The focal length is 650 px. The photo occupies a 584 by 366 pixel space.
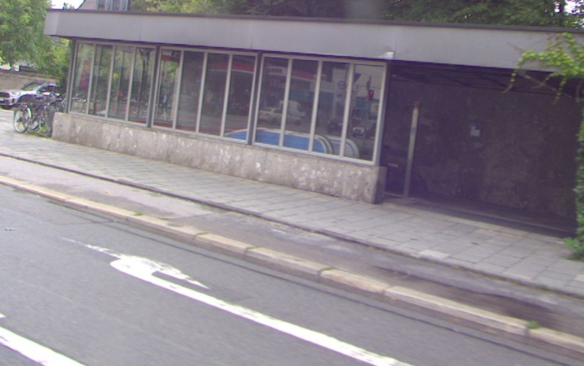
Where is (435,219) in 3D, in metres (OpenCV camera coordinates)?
(2.31, 0.56, 10.47)

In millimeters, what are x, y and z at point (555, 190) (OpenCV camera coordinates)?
(5475, 139, 13366)

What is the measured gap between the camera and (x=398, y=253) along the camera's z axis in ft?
26.8

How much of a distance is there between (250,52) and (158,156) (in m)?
3.09

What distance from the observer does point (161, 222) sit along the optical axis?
8.26 meters

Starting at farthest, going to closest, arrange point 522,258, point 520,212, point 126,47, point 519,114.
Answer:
point 126,47, point 519,114, point 520,212, point 522,258

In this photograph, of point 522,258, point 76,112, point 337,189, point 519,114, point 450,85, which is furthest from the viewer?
point 76,112

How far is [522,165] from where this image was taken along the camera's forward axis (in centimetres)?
1375

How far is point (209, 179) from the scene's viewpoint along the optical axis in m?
12.2

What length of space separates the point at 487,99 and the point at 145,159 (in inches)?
298

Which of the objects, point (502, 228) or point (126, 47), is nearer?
point (502, 228)

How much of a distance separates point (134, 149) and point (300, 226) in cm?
681

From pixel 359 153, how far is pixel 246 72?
19.5 ft

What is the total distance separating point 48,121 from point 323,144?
317 inches

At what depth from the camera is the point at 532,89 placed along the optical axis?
13556 millimetres

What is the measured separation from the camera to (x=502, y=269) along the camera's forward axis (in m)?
7.70

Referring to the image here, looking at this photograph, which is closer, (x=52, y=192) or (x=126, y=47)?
(x=52, y=192)

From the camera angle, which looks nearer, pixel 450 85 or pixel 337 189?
pixel 337 189

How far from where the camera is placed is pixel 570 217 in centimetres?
1320

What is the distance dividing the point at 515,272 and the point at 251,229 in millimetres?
3306

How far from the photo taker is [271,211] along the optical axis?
31.8 ft

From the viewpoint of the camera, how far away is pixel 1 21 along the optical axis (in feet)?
122

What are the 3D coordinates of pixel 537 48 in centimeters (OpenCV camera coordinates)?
(355, -186, 916)
